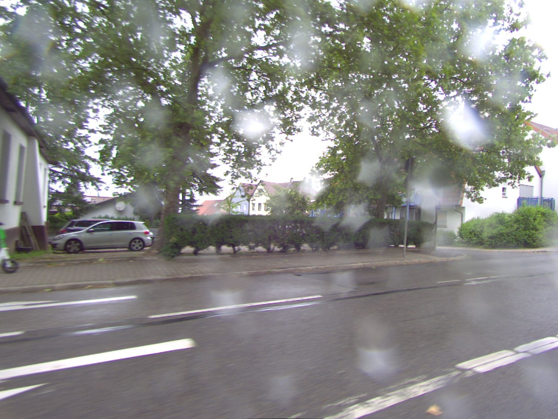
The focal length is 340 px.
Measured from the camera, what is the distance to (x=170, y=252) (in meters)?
10.5

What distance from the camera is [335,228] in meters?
13.4

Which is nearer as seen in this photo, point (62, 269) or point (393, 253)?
point (62, 269)

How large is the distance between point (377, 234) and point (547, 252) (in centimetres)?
787

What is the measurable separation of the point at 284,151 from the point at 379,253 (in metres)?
5.06

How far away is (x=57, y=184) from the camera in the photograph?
111ft

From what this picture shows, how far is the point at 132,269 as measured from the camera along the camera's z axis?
8.53 metres

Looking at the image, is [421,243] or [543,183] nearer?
[421,243]

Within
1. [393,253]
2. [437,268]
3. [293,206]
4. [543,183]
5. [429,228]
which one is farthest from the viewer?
[543,183]

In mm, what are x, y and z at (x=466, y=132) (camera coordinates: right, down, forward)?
(6460, -2542, 11713)

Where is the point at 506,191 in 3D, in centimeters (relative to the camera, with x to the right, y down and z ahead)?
(2087, -159, 3113)

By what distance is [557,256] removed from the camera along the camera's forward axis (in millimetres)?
13233

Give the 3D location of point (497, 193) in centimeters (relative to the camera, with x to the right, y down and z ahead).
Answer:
(1965, -135, 3047)

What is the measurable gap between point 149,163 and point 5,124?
774cm

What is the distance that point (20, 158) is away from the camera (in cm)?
1612

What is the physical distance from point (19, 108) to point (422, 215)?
693 inches

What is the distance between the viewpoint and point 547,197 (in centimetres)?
3087

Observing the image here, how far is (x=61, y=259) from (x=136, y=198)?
2468 cm

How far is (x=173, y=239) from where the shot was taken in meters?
10.5

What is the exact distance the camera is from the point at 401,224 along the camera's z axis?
52.0ft

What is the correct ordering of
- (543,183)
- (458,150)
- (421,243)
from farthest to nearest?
(543,183) → (421,243) → (458,150)

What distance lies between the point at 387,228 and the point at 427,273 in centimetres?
598

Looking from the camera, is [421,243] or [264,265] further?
[421,243]
